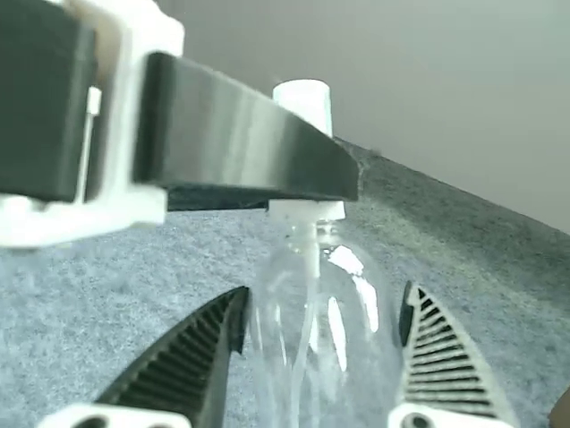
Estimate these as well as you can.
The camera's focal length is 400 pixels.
The spot at pixel 412,92 — depth? Answer: Roughly 45.1 cm.
Give the depth of the bottle @ 310,348 relative to the camera. Answer: It's roughly 10.2 cm from the lens.
What's the depth to the spot at pixel 299,287? Answer: I'd estimate 10.6 cm.
